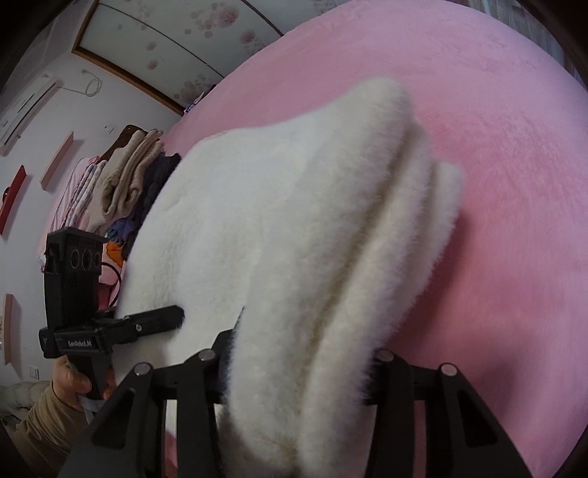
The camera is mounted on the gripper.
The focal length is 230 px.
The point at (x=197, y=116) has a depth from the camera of 96 cm.
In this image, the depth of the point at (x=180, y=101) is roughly 183 cm.
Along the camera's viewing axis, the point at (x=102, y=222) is 41 cm out.
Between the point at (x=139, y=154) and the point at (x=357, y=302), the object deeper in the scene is the point at (x=139, y=154).
